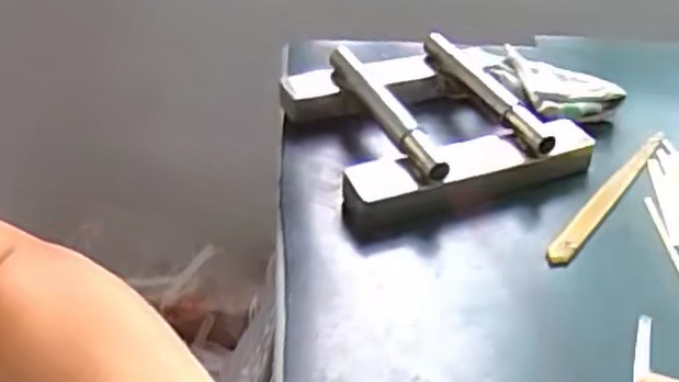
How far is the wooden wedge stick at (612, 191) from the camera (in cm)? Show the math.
Opposite edges: (659, 132), (550, 266)
True size ≈ 13.3 cm
Size in the image = √((659 - 550)² + (266 - 132)²) = 173 px
Focal length ≈ 780 px
Depth = focal length × true size / size in the image = 780 × 13.3 / 173 = 60.0 cm
